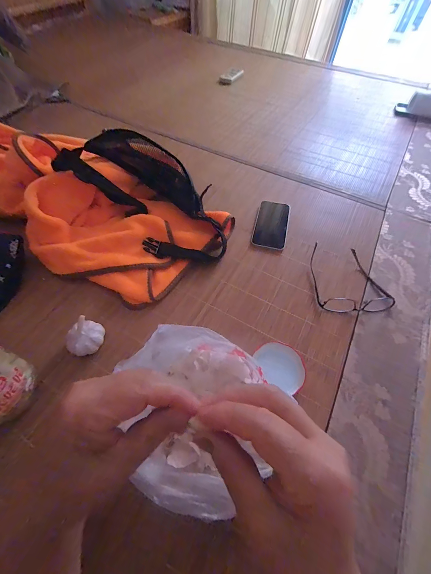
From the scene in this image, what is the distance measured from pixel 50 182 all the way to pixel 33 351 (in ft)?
1.013

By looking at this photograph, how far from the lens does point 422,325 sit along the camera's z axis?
43.3 cm

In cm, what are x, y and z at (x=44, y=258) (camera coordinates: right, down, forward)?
(-31.8, -5.4, 45.8)

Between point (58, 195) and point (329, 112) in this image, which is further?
point (329, 112)

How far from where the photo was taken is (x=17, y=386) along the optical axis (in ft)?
0.999

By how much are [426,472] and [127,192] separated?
1137 millimetres

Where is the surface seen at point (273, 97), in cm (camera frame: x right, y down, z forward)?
(23.4, -76.0, 98.7)

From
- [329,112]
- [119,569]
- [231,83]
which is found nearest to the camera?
[119,569]

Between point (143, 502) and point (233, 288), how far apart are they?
338 millimetres

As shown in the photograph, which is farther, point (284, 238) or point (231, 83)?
point (231, 83)

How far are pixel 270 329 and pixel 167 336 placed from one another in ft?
0.587

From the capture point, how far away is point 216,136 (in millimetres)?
794

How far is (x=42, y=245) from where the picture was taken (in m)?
0.452

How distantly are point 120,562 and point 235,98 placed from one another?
1.260 meters

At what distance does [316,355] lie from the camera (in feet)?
1.324

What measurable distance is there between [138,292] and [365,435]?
16.09 inches

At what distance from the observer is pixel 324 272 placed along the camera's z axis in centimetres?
49.5

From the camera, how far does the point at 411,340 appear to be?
411mm

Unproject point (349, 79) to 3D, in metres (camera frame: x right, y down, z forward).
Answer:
(0.606, -0.942, 1.115)

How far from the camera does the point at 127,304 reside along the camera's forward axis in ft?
1.448

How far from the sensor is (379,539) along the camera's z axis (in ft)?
0.942

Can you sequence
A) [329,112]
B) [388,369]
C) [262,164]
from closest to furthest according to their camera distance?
[388,369] < [262,164] < [329,112]

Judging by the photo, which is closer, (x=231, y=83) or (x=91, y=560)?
(x=91, y=560)
